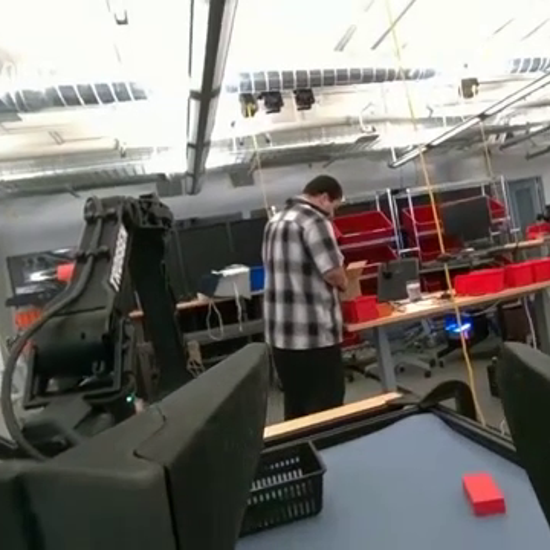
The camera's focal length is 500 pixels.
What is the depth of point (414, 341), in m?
4.325
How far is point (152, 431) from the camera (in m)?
0.066
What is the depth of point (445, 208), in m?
4.387
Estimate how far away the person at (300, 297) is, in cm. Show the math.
Real size ~ 30.5 cm
Edges: (264, 298), (339, 296)
Size in the image = sqrt((339 - 264)**2 + (298 - 296)**2) = 75 px
Depth = focal length * real size / size in the image = 500 * 30.5 / 75 = 203.3 cm
